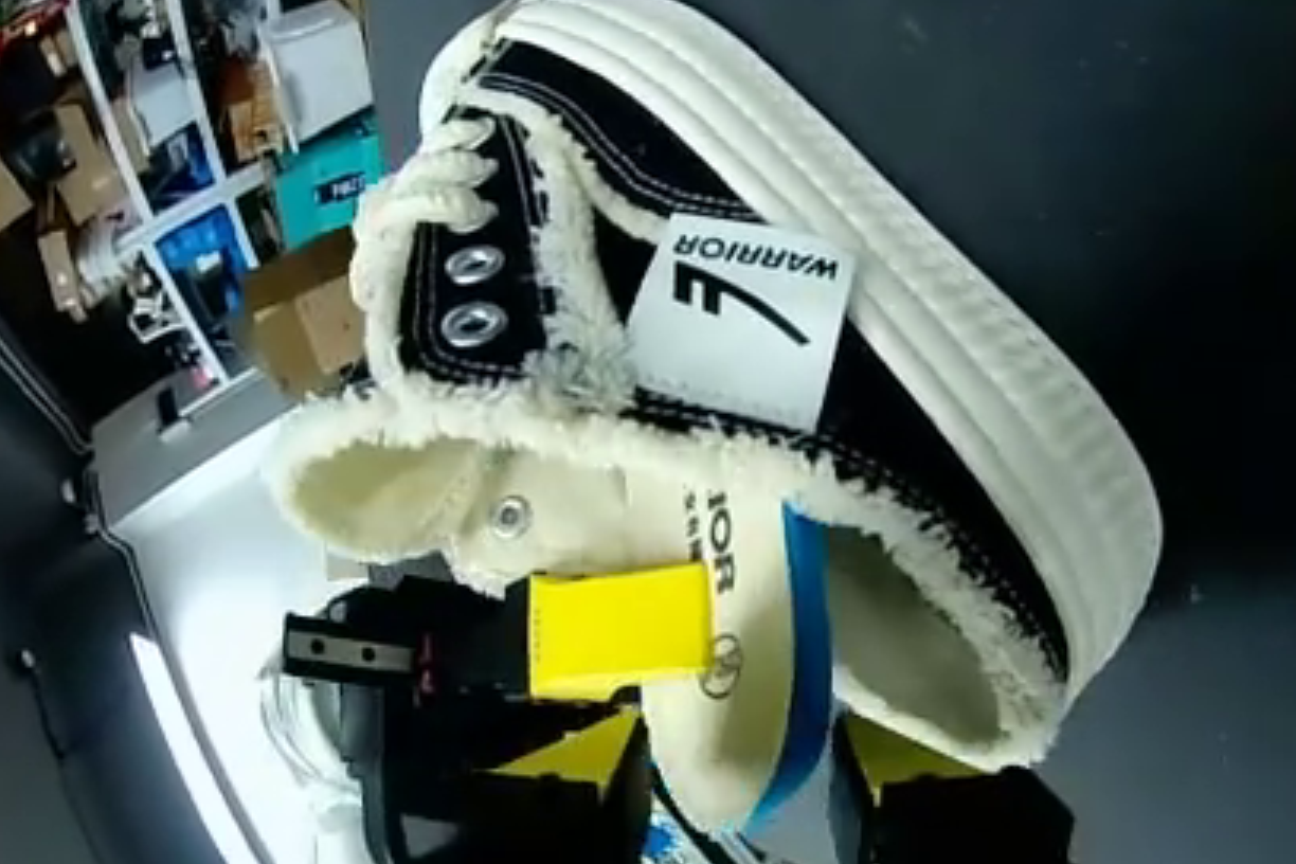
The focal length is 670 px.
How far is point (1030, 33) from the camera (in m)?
0.09
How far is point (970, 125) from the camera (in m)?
0.11
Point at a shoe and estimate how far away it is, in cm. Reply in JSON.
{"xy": [503, 436], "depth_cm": 9.5}
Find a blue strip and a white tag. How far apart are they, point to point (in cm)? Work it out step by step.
Blue strip: at (805, 738), depth ~ 10.1 cm
White tag: at (735, 319), depth ~ 10.8 cm
Gap across the image ~ 6.9 cm
Depth gap = 10.8 - 10.1 = 0.7 cm
Distance = sqrt(gap across the image**2 + depth gap**2) = sqrt(6.9**2 + 0.7**2) = 6.9 cm
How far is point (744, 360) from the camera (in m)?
0.11
